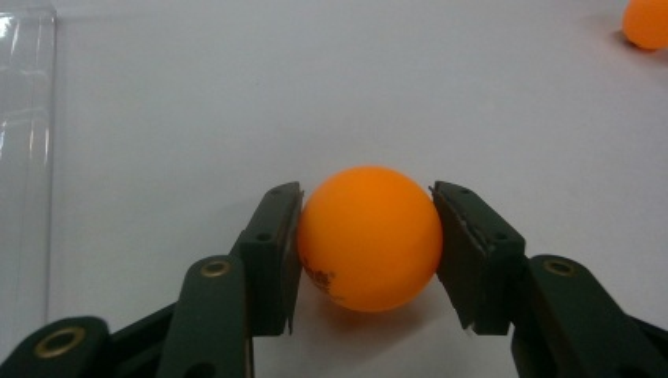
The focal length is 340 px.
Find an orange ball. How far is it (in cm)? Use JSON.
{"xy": [369, 233], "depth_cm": 7.3}
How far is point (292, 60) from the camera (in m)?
0.181
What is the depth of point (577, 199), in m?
0.143
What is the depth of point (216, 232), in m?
0.120
